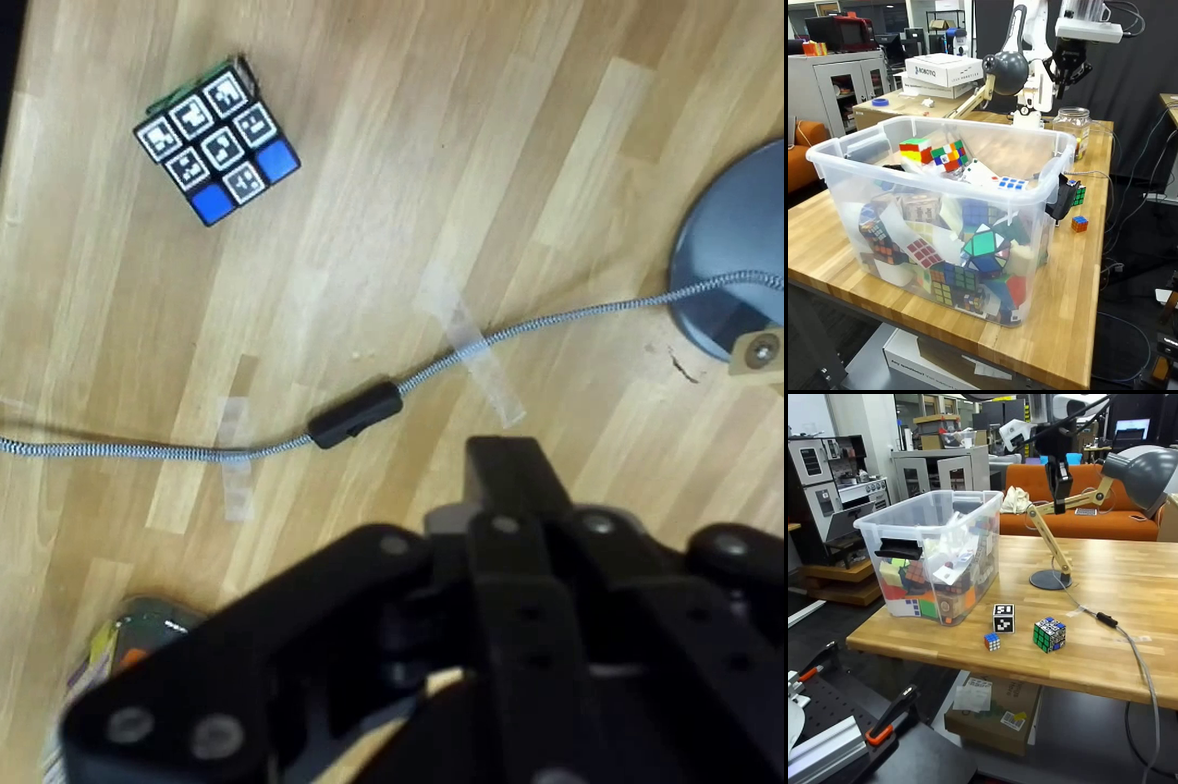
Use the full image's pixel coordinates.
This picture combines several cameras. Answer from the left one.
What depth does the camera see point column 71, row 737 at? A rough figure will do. ~8cm
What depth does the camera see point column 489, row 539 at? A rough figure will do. ~12cm
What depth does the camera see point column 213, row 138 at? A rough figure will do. ~36cm
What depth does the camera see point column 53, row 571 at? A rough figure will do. ~52cm
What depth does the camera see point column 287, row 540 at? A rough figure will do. ~54cm
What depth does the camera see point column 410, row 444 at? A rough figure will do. ~52cm
